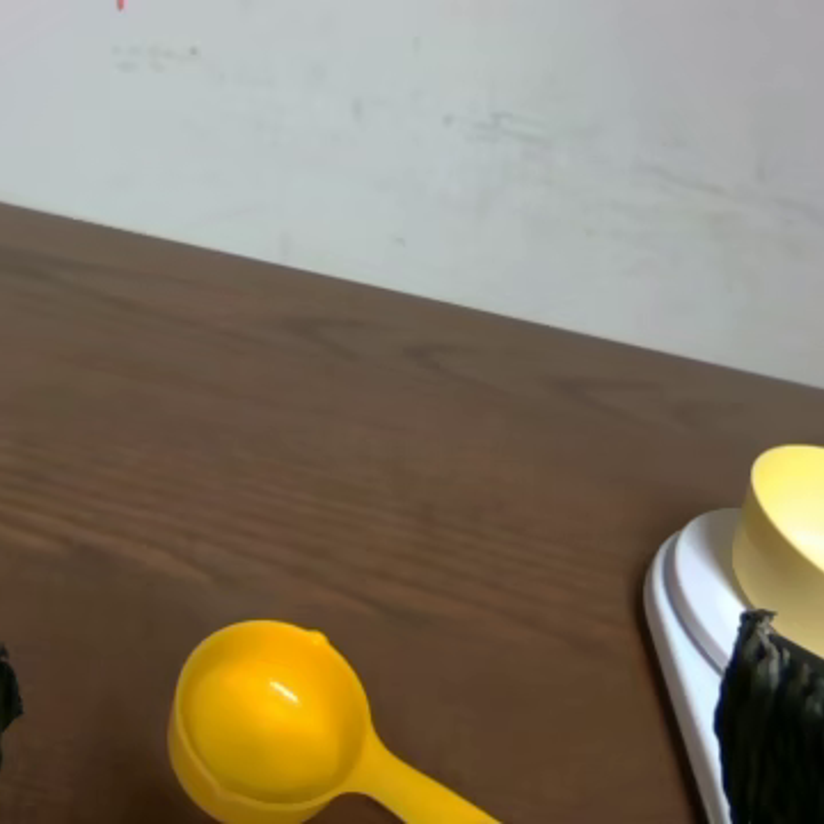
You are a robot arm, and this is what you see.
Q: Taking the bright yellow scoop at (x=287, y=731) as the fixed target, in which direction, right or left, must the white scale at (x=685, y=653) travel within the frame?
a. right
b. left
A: b
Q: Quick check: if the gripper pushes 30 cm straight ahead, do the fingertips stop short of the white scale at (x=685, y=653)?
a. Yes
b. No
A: b
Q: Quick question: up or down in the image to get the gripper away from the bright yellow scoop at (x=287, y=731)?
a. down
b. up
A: b
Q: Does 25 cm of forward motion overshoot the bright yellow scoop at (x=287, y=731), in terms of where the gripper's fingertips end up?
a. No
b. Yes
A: b
